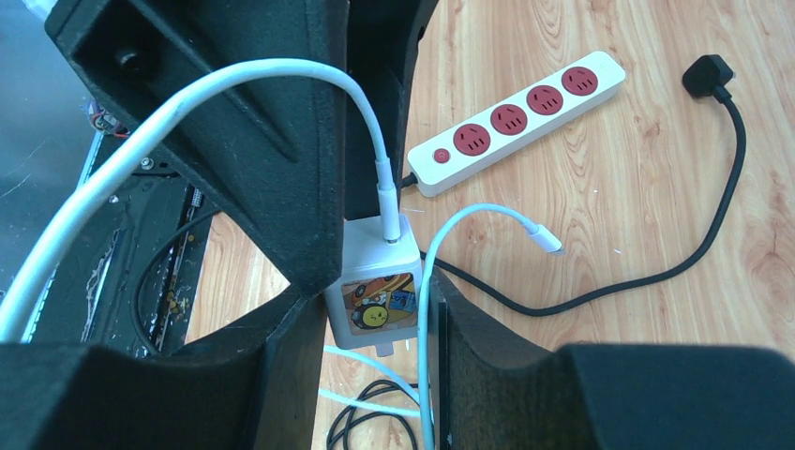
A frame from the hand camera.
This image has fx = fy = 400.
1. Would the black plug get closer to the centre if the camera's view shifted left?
no
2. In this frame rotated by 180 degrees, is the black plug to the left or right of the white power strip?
left
